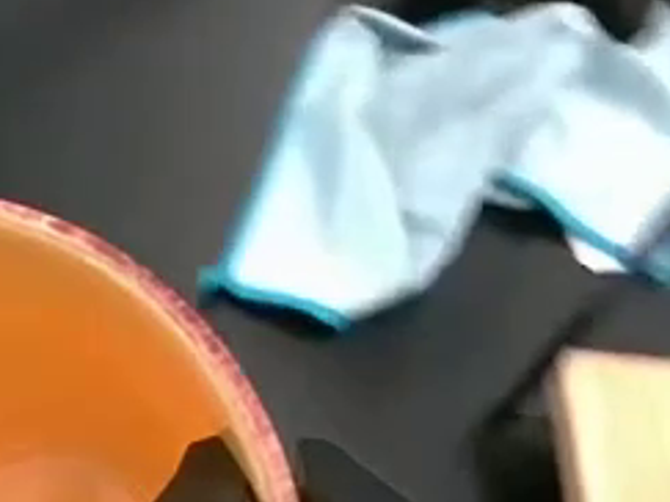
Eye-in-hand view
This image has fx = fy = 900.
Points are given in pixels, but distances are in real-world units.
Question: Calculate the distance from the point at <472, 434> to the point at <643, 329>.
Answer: 10.7 cm

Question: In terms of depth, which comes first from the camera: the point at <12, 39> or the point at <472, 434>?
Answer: The point at <472, 434>

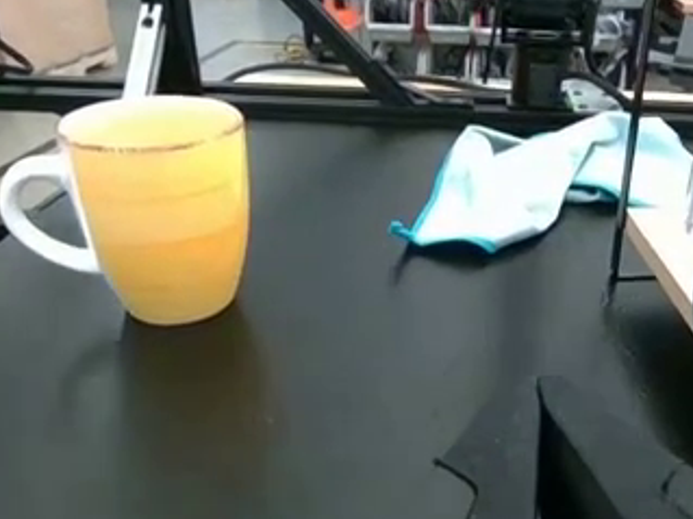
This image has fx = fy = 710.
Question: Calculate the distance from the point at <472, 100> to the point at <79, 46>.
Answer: 371.8 cm

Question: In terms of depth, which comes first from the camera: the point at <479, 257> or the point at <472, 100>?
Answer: The point at <479, 257>

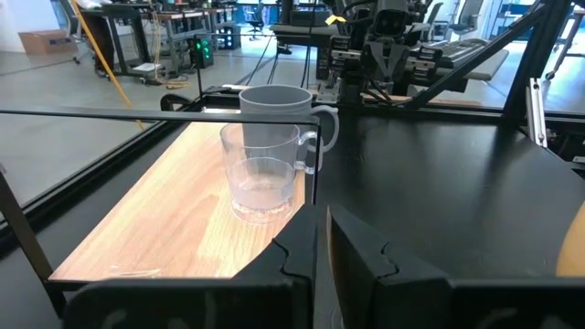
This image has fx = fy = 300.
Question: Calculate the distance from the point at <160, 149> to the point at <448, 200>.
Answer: 46.9 cm

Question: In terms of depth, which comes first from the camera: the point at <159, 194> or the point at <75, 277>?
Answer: The point at <75, 277>

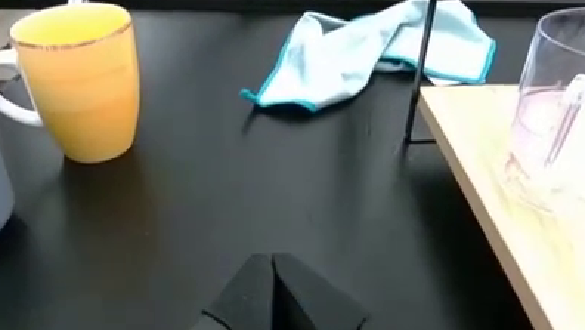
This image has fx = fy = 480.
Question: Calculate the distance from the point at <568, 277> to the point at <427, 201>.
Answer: 11.7 cm

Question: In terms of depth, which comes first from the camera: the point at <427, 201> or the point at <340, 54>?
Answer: The point at <427, 201>

